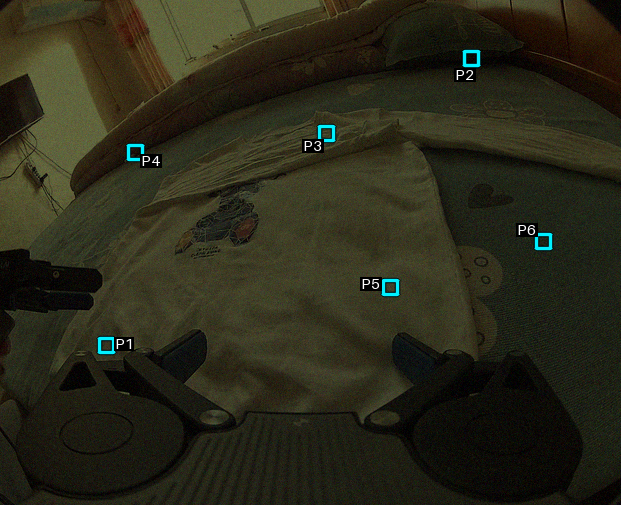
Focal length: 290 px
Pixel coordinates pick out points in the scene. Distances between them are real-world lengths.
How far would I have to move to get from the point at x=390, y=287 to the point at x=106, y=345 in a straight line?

The direct distance between the point at x=390, y=287 and the point at x=106, y=345 works out to 0.253 m.

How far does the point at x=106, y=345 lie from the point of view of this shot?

The scene depth at the point at x=106, y=345 is 0.224 m.

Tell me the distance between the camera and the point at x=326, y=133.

Along the camera's viewing axis, the point at x=326, y=133 is 0.385 m out.

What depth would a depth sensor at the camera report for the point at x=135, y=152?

The estimated depth of the point at x=135, y=152 from the camera is 1.040 m.

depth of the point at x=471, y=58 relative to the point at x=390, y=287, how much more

Behind the point at x=390, y=287, at a greater camera distance, sits the point at x=471, y=58, by 0.391 m.

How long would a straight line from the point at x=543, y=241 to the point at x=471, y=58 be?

The Euclidean distance from the point at x=543, y=241 to the point at x=471, y=58 measures 0.795 m.

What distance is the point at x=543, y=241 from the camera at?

The distance from the camera to the point at x=543, y=241 is 0.148 m.

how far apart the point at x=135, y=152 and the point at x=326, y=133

Going straight from the point at x=135, y=152 to the point at x=326, y=133 covers 1.044 m.

